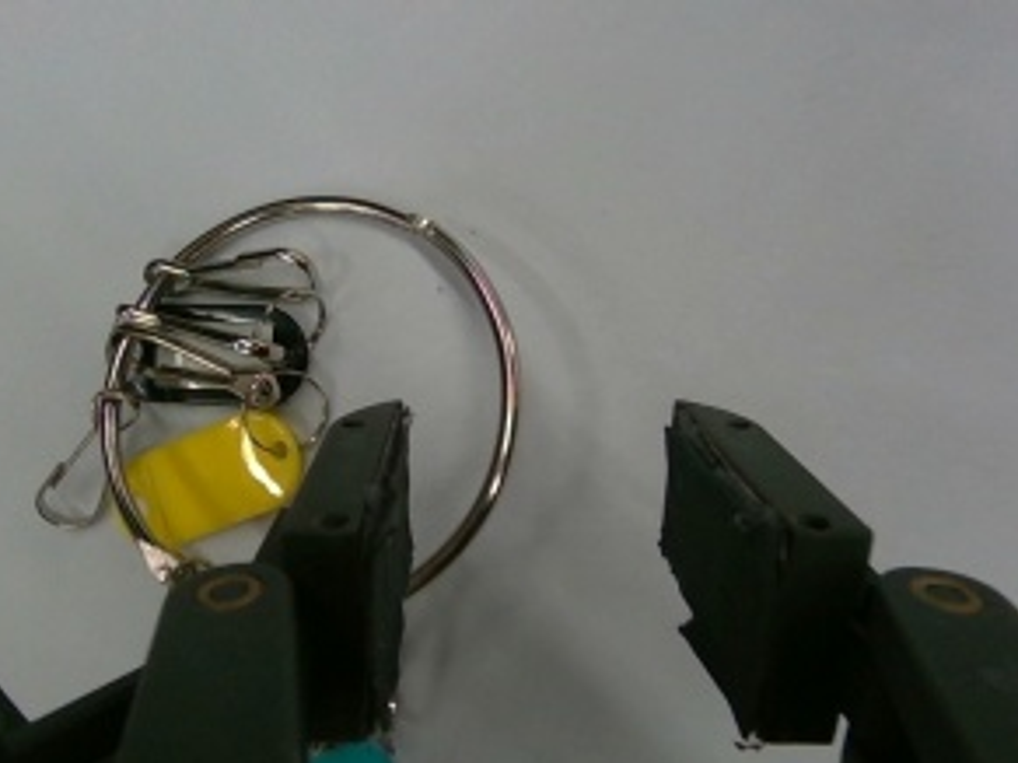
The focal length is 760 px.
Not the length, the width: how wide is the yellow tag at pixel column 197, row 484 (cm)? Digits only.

2.3

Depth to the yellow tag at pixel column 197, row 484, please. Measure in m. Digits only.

0.165

